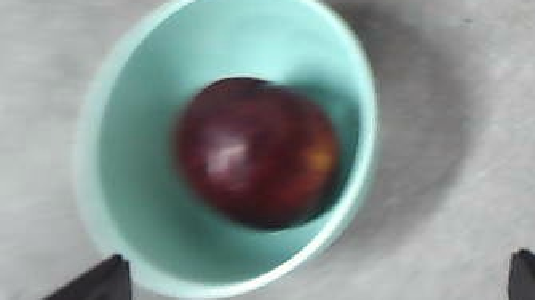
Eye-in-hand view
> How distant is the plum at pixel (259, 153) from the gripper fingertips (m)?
0.139 m
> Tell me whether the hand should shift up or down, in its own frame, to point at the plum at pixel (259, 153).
down
